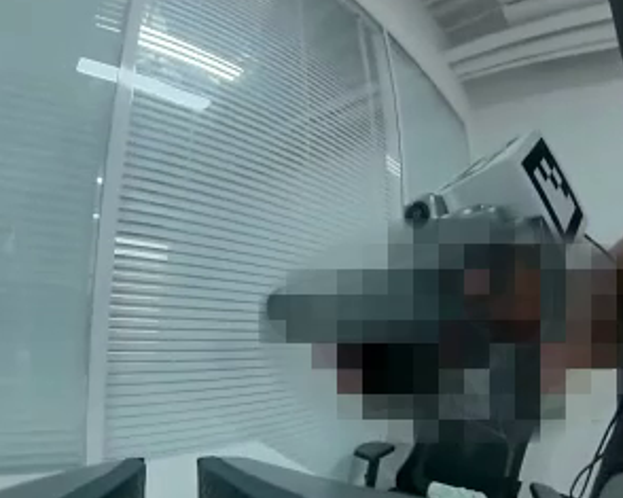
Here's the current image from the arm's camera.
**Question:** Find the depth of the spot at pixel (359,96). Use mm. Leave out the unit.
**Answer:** 1199

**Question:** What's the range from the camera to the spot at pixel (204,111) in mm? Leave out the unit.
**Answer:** 665

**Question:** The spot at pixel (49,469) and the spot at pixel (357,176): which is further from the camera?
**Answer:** spot at pixel (357,176)

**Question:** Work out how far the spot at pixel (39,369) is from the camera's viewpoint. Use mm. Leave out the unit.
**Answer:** 350

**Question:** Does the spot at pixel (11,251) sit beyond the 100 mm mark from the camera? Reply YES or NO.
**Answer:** YES.

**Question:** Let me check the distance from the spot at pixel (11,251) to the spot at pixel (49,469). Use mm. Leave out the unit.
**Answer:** 394

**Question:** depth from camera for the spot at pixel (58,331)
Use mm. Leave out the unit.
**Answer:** 385

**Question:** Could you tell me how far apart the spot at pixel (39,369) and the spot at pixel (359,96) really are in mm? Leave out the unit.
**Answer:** 1272

